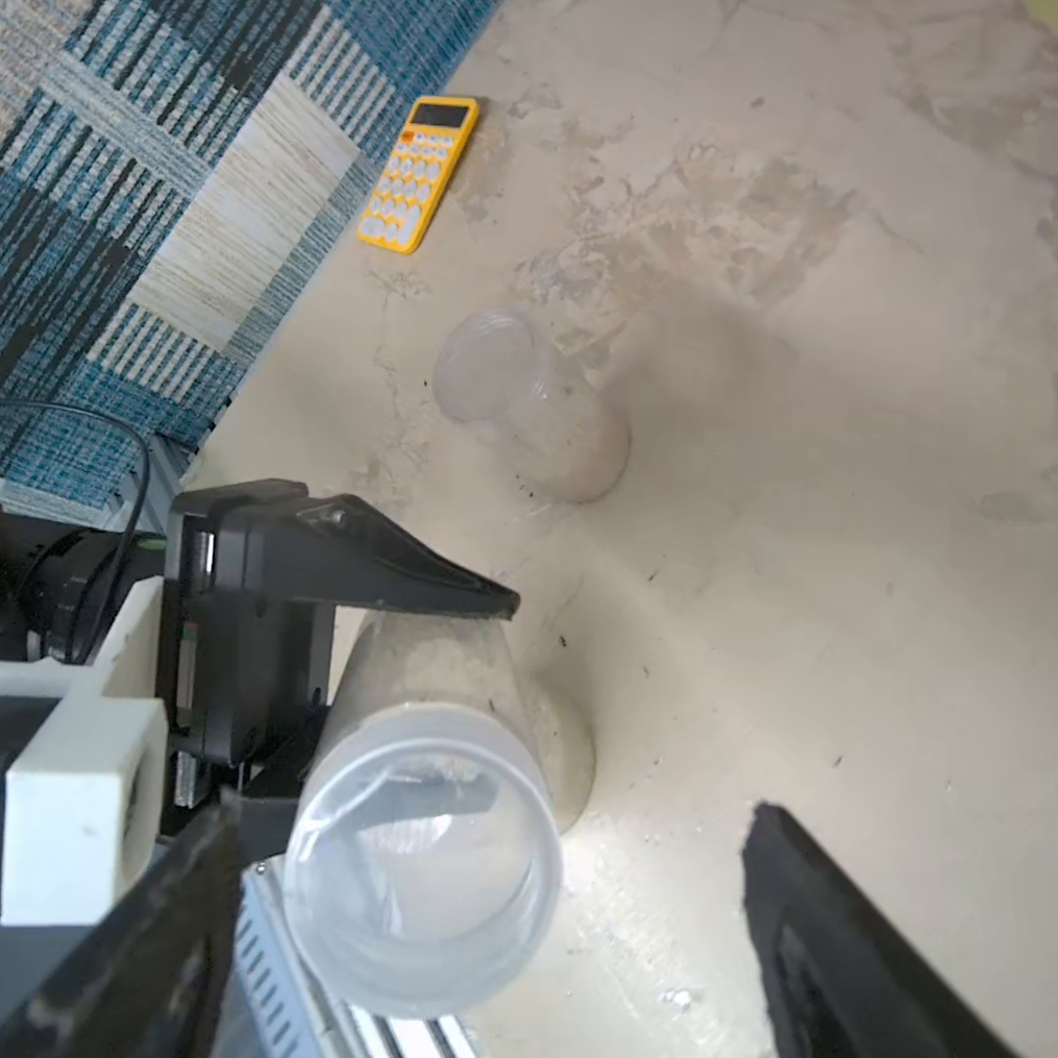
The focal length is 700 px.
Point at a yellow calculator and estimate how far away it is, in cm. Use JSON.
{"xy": [439, 126], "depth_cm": 63.8}
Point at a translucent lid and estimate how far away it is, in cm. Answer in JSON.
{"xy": [425, 842], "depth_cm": 13.8}
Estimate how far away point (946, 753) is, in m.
0.306
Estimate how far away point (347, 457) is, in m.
0.586
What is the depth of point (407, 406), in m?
0.565
